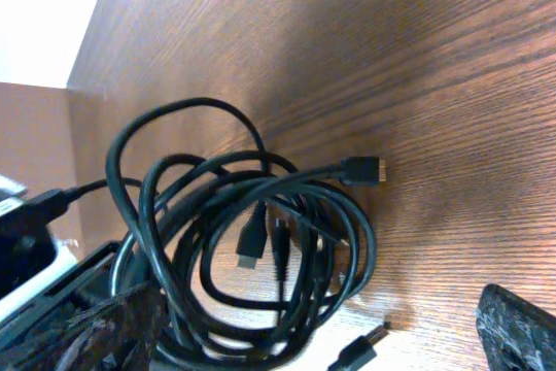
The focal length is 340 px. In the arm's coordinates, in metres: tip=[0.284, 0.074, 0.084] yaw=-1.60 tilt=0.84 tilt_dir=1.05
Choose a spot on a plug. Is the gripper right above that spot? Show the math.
Plug: pixel (363, 169)
Going straight down, the gripper lands at: (460, 246)
Error right in the image ~ -0.047 m
Error up in the image ~ 0.037 m
Image right, in the arm's axes = (cos(yaw), sin(yaw)) = (cos(-1.60), sin(-1.60)) = (-0.029, -1.000)
Image up, in the arm's axes = (-sin(yaw), cos(yaw)) = (1.000, -0.029)
Move = error right * image right + error up * image up = -0.047 * (-0.029, -1.000) + 0.037 * (1.000, -0.029) = (0.038, 0.046) m
Goal = tip + move = (0.284, 0.074) + (0.038, 0.046) = (0.322, 0.120) m
Distance to move = sqrt(0.038**2 + 0.046**2) = 0.060 m
Lined up (within 0.02 m)? 0.060 >= 0.02, so no
